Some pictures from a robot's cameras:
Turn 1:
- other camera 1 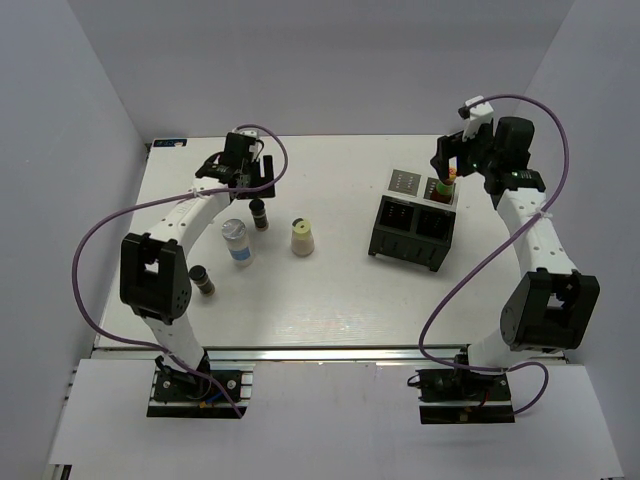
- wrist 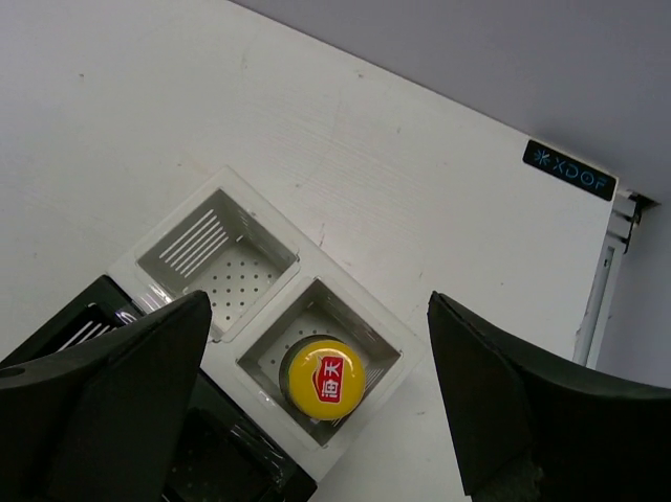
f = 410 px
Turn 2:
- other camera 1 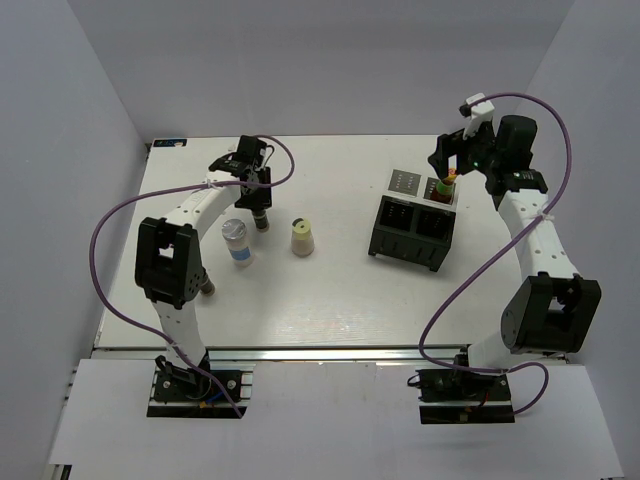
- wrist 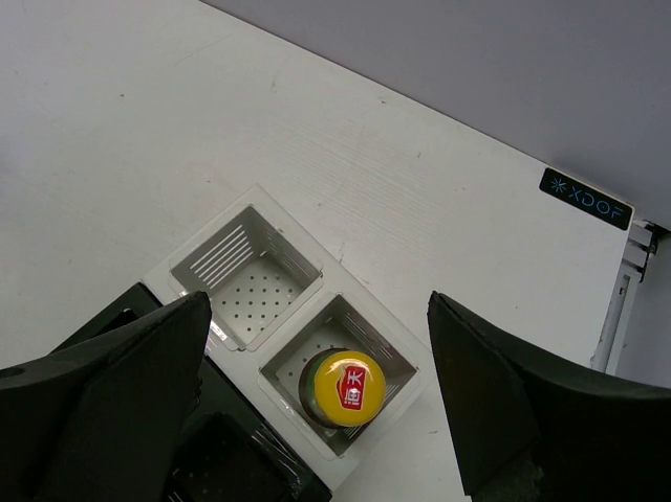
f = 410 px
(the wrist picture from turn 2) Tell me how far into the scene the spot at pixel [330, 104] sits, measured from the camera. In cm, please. Roughly 48.7 cm from the viewpoint.
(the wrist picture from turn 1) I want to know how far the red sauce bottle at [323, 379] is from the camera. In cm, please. 17.2 cm from the camera.
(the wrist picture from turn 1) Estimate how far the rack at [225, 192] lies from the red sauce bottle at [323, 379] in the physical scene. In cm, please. ~16.0 cm
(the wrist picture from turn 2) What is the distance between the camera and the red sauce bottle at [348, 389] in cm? Roughly 18.3 cm.
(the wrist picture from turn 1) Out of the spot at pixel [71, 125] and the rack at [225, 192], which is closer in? The rack at [225, 192] sits closer.
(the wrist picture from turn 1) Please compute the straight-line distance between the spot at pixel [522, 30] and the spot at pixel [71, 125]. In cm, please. My estimate is 45.4 cm.
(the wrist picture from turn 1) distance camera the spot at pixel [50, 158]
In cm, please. About 41.2 cm from the camera.
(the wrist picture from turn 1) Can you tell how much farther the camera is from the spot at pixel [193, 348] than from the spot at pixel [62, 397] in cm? Around 6.4 cm deeper.
